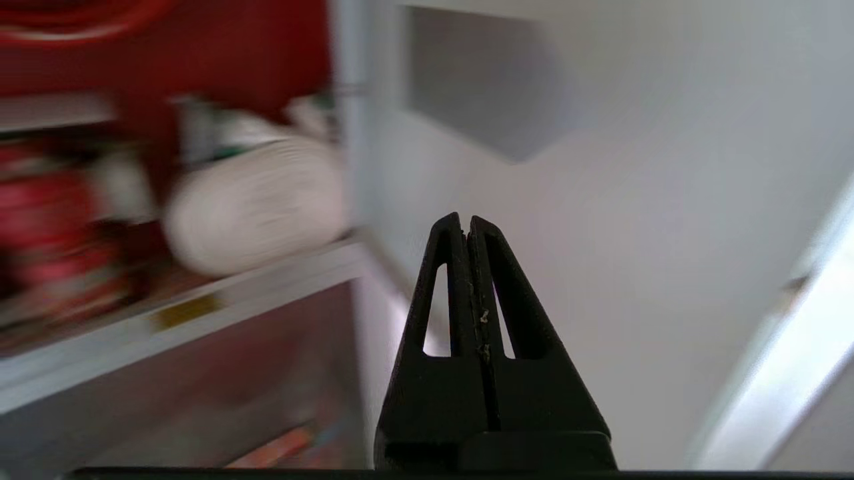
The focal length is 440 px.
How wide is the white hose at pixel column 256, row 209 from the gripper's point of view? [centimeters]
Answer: ~17.8 cm
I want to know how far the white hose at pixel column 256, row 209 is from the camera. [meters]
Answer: ~0.694 m
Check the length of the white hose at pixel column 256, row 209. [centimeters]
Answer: ~28.2 cm
